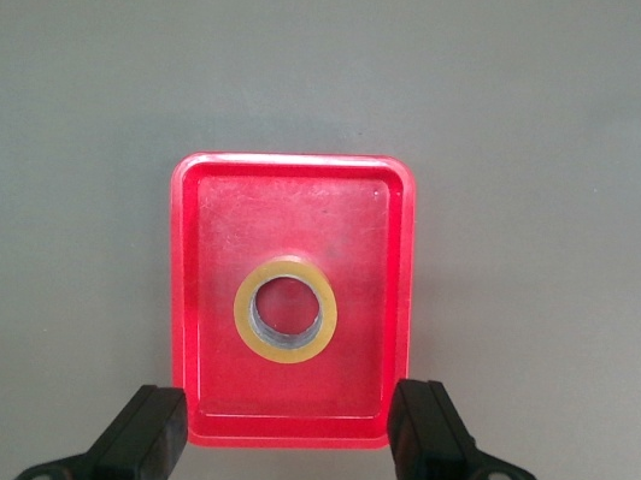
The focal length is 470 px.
<question>What's the straight distance from the red plastic tray seen at (192, 315) over to the spot at pixel (490, 418)? Reply in plain English.</question>
<answer>Best guess: 37.7 centimetres.</answer>
<question>What is the true 3D distance from the spot at pixel (487, 413) to the brown table seen at (558, 135)? Reply in plain English.</question>
<answer>Just about 33.8 centimetres.</answer>
<question>What's the camera's distance to the spot at pixel (348, 391)? Reply in plain English.</question>
<answer>The depth is 55.3 centimetres.</answer>
<question>I'd like the distance from the camera to the spot at pixel (581, 360). Reply in plain English.</question>
<answer>The camera is 55.3 centimetres from the spot at pixel (581, 360).</answer>
<question>If I'm looking through this camera, how far away is the brown table seen at (558, 135)? Reply in plain English.</question>
<answer>That's 52.9 centimetres.</answer>
